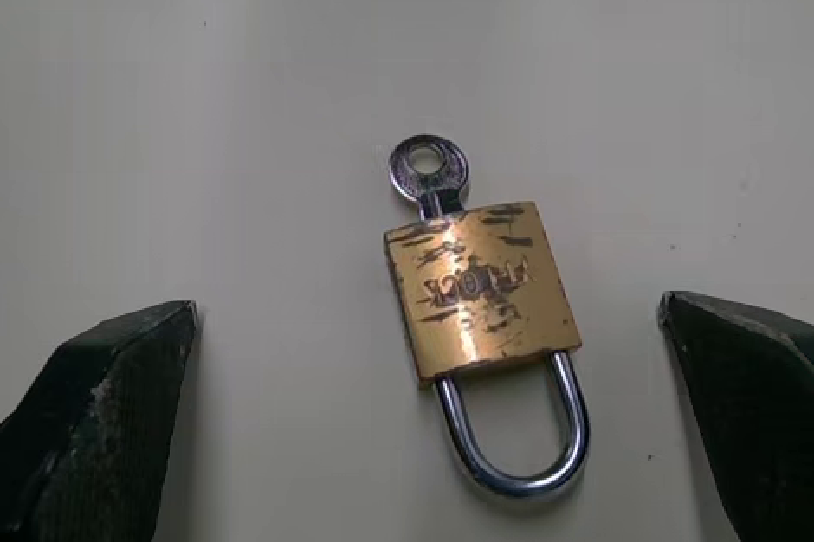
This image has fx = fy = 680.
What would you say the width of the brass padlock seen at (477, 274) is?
2.3 centimetres.

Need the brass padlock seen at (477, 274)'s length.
5.8 centimetres.

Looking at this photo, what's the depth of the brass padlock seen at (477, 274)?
9.8 centimetres.

